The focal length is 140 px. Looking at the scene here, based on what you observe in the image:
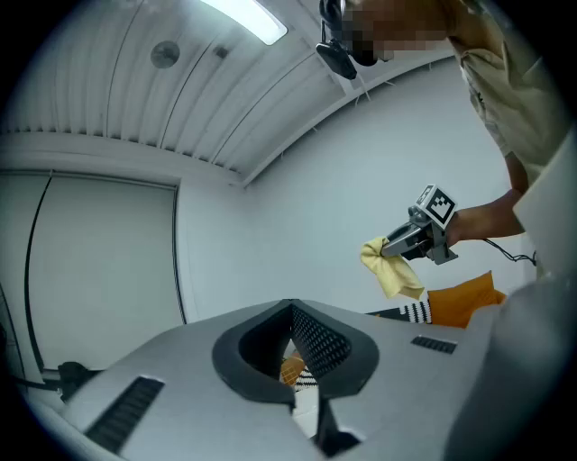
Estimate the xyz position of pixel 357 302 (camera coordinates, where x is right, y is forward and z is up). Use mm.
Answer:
(679, 1144, -697)

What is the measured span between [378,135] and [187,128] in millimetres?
2181

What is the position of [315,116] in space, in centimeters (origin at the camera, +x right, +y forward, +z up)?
(35.9, 139.3, 142.9)

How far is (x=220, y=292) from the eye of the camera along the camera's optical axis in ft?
4.238

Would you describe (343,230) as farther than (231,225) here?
No

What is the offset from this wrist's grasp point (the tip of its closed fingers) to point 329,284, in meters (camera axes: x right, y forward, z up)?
(0.435, 1.228, -0.522)

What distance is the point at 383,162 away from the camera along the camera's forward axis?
1.123 meters

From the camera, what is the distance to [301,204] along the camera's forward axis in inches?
65.00

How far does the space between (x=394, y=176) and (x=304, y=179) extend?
1020 mm

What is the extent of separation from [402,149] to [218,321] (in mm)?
1751

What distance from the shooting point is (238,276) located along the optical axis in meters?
1.518

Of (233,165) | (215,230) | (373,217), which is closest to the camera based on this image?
(373,217)

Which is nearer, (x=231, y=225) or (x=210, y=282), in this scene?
(x=210, y=282)

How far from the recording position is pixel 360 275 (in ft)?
3.847

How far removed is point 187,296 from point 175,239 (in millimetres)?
614

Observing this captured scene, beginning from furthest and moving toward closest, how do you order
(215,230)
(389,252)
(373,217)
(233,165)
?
(233,165), (215,230), (373,217), (389,252)

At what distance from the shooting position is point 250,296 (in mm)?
1521

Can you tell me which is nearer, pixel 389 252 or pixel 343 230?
pixel 389 252

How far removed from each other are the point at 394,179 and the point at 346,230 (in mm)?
695

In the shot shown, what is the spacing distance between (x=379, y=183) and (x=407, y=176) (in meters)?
0.291

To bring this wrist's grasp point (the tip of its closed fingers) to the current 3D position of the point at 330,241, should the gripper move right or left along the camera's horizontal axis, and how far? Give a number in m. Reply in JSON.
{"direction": "right", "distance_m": 0.446}

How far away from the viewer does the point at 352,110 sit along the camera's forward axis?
131.9cm

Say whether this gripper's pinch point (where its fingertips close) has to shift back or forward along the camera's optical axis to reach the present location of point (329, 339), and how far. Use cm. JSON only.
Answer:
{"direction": "back", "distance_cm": 4.8}

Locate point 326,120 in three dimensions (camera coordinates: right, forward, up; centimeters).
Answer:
(54.5, 153.9, 152.7)

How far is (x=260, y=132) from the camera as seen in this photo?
1591 mm

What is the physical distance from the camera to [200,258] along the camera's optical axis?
127.2 cm

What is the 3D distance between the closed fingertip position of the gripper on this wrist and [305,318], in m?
0.027
